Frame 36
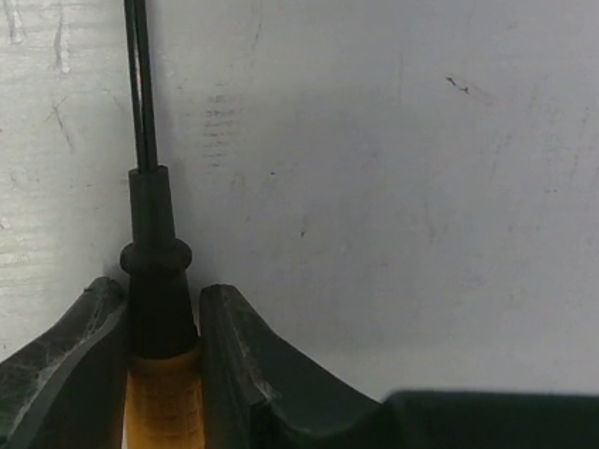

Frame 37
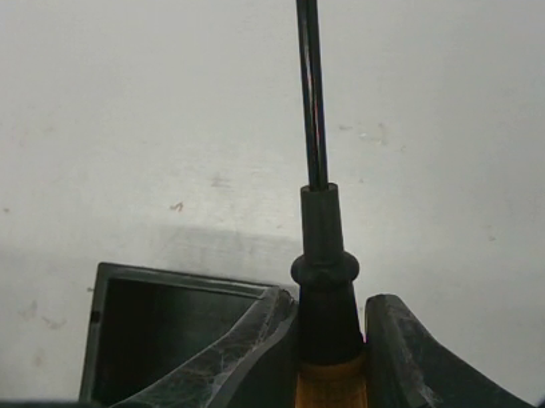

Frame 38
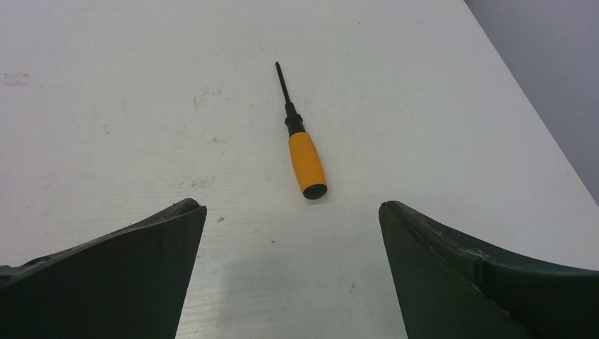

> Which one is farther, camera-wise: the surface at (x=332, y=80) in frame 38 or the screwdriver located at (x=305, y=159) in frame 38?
surface at (x=332, y=80) in frame 38
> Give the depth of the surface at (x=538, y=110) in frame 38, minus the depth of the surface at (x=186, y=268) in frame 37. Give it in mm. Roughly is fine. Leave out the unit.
-106
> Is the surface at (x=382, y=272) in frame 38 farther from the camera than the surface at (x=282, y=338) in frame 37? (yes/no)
yes
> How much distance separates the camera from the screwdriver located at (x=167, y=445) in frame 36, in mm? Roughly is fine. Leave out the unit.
140
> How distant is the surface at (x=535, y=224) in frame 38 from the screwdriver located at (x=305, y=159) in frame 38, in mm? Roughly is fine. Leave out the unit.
190
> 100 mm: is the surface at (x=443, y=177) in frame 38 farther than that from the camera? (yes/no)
yes
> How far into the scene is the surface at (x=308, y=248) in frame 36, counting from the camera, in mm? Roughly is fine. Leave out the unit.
151
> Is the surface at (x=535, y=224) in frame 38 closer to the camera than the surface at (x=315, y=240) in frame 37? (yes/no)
no
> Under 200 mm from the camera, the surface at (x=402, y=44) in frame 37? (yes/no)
no
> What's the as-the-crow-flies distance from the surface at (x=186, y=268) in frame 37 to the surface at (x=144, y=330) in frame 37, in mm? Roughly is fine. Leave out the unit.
54
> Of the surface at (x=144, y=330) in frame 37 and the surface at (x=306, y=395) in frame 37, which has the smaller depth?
surface at (x=306, y=395) in frame 37
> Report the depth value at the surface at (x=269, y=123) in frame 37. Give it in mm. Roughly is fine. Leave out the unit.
449
